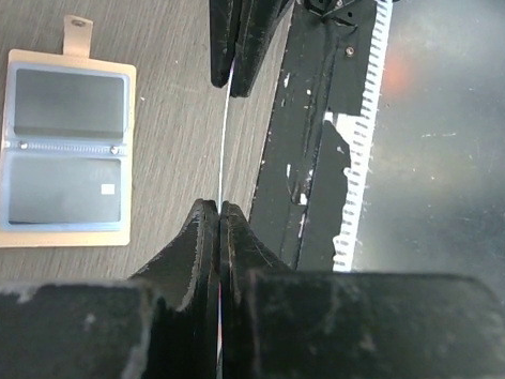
Query: Estimate depth: the card holder. Give it in inches. Roughly is fine.
Result: 14
Query: I'm wondering whether the card holder is less wide than 1.9 inches.
Result: No
Query: How long is the card holder, as best you can tell (inches)? Roughly is fine.
Result: 7
